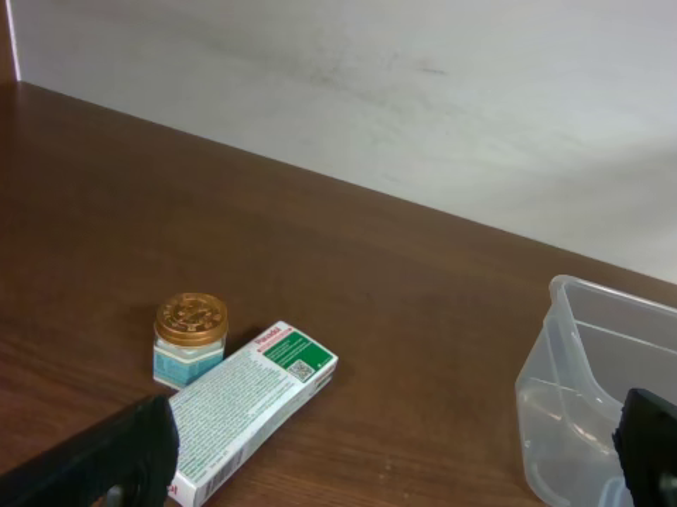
required lateral move for the box at (233,407): left
the gold lid lateral displacement: left: 12.2 cm
